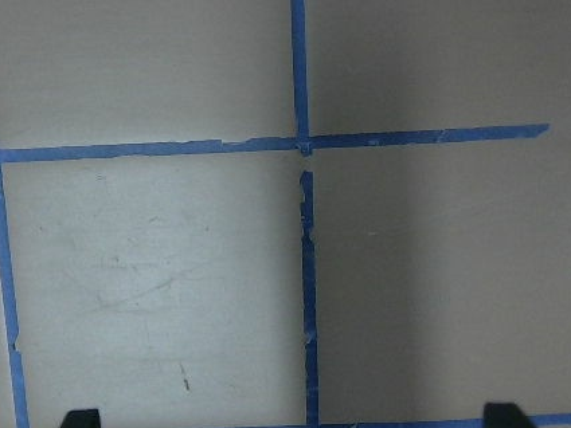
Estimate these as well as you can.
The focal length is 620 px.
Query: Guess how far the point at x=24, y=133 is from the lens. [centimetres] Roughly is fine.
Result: about 47 centimeters
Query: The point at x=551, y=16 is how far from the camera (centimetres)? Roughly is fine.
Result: about 47 centimeters
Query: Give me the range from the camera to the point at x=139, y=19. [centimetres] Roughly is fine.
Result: about 45 centimeters
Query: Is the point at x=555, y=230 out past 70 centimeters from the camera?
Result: no
